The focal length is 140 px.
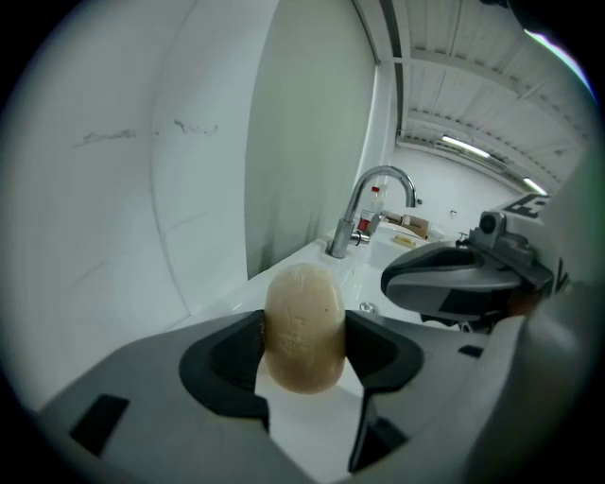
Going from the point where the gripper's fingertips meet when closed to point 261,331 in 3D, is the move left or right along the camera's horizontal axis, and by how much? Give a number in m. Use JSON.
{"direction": "left", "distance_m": 0.035}

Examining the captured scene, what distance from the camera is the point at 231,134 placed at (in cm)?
11.2

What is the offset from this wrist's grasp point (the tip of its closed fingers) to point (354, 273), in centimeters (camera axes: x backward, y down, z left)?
(-27.4, 3.7, -13.5)

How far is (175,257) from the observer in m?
0.107

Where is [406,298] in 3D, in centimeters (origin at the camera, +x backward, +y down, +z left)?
(-8.1, 3.9, -7.1)

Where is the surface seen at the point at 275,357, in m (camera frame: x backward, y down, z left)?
(-0.076, 0.075, 0.018)

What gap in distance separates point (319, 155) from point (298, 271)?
0.620 metres

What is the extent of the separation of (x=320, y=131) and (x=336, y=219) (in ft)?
2.414

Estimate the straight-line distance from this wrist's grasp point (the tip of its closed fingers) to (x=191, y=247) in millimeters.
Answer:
127

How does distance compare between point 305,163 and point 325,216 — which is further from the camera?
point 325,216

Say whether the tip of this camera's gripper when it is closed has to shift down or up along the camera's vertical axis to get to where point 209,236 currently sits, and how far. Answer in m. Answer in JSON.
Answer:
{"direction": "up", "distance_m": 0.059}

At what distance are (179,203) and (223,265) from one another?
8.9 cm

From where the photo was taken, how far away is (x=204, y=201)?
11.7 cm

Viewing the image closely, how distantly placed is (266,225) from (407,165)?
14.876 feet

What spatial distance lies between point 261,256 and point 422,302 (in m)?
0.448

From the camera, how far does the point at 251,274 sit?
451mm

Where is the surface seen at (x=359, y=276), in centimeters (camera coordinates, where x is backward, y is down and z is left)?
(-52.8, 13.6, -22.1)

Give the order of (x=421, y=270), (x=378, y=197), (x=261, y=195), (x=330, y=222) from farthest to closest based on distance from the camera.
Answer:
(x=330, y=222)
(x=378, y=197)
(x=261, y=195)
(x=421, y=270)

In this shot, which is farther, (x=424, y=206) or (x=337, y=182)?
(x=424, y=206)

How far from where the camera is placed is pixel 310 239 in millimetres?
805

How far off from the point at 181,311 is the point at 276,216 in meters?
0.384

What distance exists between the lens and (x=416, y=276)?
8.0cm

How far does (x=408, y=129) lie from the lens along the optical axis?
2.547 meters

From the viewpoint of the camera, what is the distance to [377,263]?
1.989ft

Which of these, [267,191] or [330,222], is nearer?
[267,191]

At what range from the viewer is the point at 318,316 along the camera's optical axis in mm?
79

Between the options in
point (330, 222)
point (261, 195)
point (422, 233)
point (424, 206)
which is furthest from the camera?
point (424, 206)
